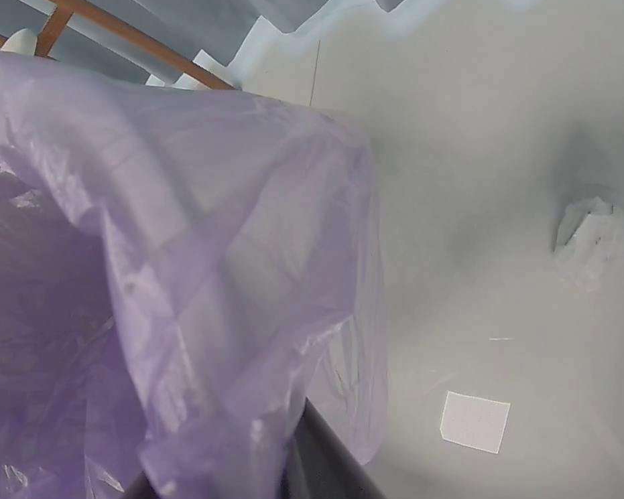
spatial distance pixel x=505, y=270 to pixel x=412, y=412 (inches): 8.3
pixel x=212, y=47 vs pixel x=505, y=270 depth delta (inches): 9.0
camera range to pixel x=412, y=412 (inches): 16.9
